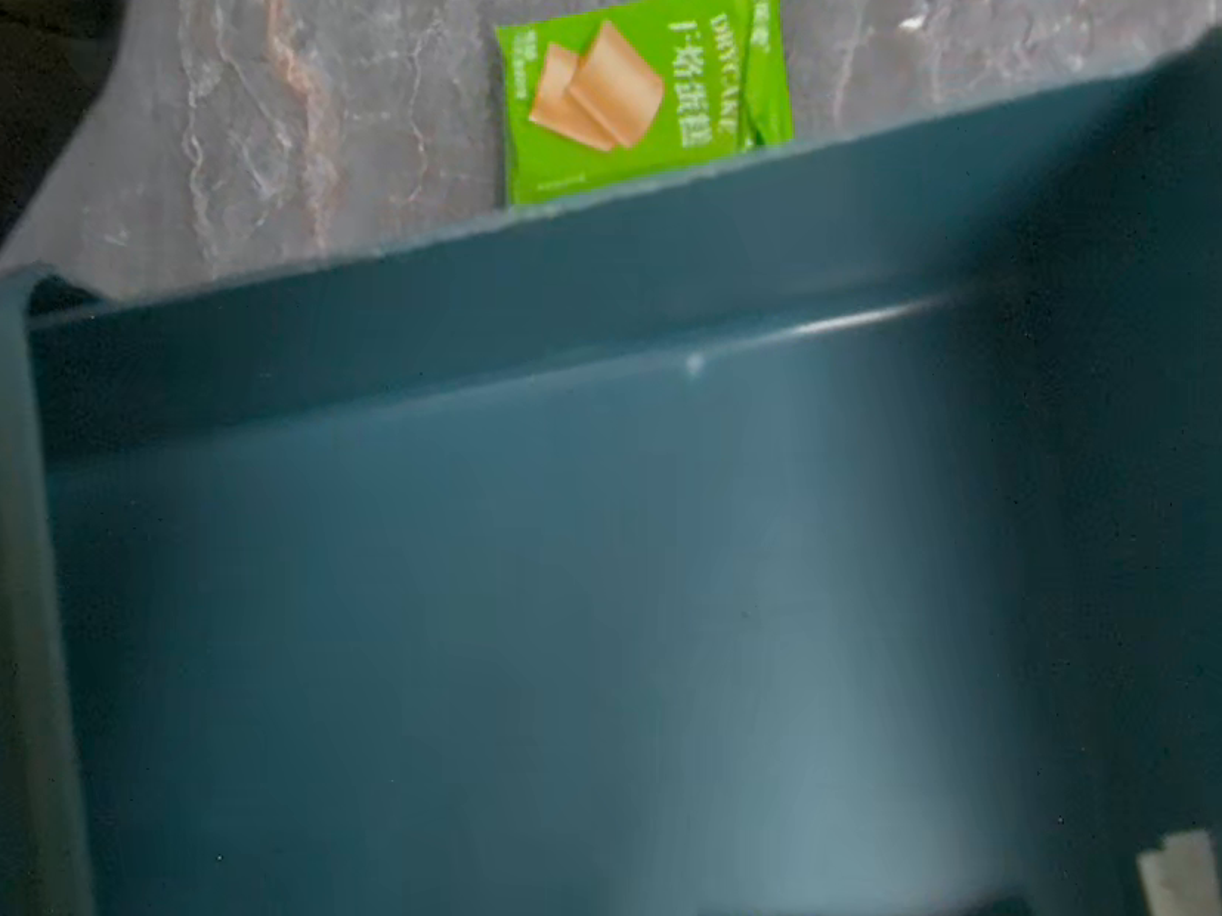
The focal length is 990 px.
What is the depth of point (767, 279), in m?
0.159
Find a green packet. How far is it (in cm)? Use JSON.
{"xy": [647, 86], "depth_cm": 24.2}
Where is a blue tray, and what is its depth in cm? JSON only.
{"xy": [559, 585], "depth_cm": 17.9}
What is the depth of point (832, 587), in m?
0.171
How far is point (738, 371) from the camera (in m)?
0.175
